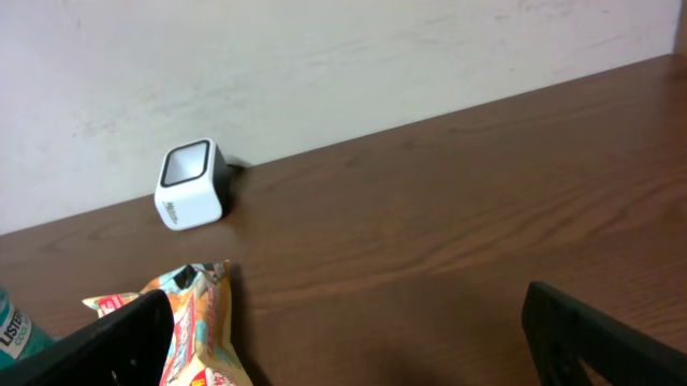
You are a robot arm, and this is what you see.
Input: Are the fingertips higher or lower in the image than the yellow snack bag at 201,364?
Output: In the image, the fingertips appear higher than the yellow snack bag at 201,364.
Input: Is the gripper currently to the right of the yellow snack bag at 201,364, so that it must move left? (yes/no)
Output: yes
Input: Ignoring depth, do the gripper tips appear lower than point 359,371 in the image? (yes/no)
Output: No.
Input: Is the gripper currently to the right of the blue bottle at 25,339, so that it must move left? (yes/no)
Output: yes
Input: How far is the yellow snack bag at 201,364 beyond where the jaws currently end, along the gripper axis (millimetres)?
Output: 85 mm in the pointing direction.
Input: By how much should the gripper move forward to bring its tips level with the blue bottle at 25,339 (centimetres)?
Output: Around 12.9 cm forward.
